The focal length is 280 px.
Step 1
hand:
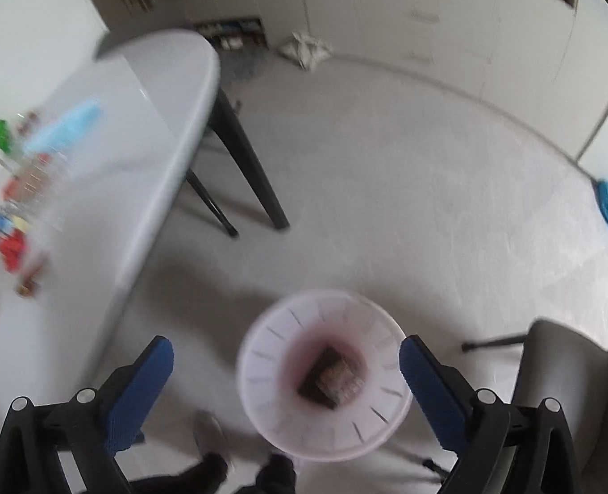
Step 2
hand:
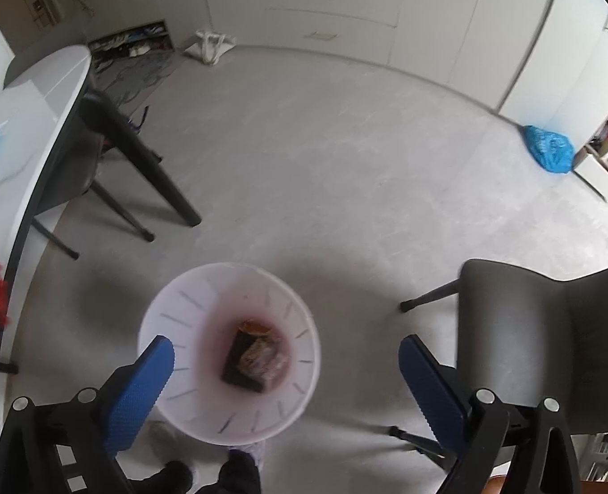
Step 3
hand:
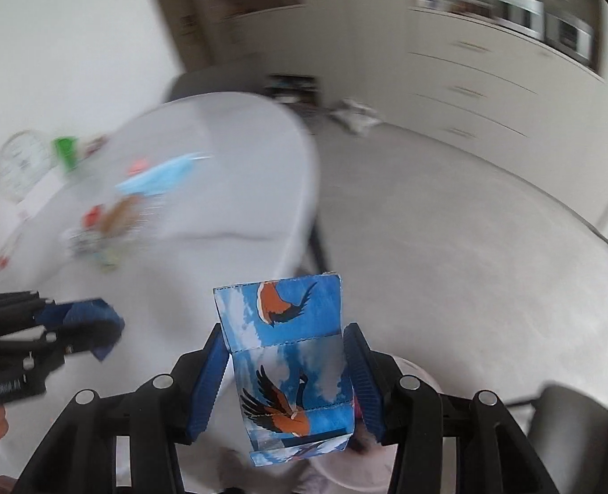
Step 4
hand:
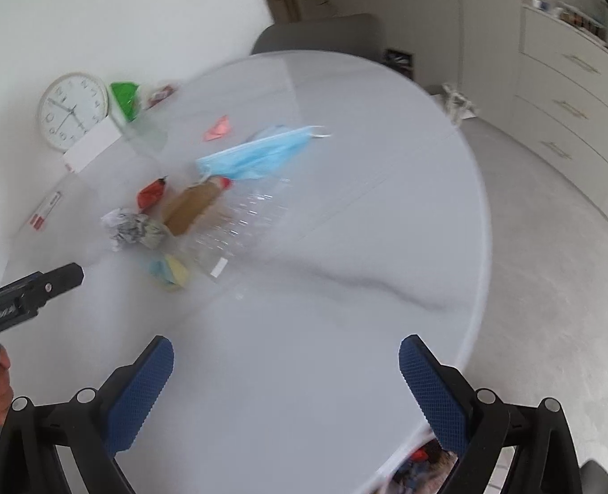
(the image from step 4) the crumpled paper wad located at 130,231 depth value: 0.345 metres.
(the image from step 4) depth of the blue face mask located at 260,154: 0.323 metres.
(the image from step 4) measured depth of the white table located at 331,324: 0.228 metres.
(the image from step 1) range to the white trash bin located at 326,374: 0.528 metres.
